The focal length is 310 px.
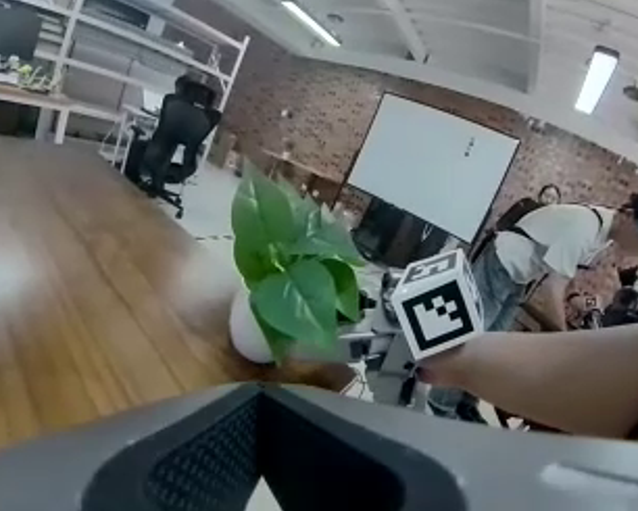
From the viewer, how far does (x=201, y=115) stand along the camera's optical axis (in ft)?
7.362

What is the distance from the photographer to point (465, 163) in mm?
2408

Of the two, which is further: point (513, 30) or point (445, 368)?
point (513, 30)

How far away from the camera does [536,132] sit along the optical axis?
334.2cm

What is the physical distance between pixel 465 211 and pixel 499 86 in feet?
7.181

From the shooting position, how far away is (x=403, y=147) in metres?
2.620

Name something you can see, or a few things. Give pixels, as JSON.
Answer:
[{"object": "plant", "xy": [292, 274]}]

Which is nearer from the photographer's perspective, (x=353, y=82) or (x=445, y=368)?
(x=445, y=368)

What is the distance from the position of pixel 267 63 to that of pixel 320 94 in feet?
4.257

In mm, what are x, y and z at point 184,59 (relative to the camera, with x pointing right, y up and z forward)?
(-1416, 2176, 2884)

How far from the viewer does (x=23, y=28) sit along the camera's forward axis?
53.13 inches

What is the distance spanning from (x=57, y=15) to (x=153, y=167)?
1.723m

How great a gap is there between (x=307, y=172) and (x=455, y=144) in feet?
8.615

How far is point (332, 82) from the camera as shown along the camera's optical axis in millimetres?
4457

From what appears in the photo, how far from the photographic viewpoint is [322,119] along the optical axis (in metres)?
4.594

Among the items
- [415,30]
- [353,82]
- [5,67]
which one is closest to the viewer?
[5,67]

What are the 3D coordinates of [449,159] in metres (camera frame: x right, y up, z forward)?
(1.066, 0.755, 2.462)

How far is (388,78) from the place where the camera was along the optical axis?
4079 mm
